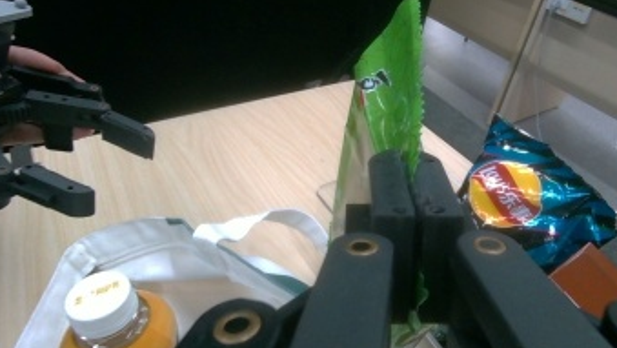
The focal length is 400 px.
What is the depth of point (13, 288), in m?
0.363
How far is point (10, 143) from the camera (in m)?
0.291
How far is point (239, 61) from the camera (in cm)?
134.0
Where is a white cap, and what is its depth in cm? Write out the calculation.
Location: (102, 299)
Edges: (87, 277), (115, 332)
Apparent size = sqrt((115 - 87)^2 + (332 - 277)^2) = 62 px
Real size ≈ 3.3 cm
Depth = focal length * real size / apparent size = 400 * 3.3 / 62 = 21.3 cm
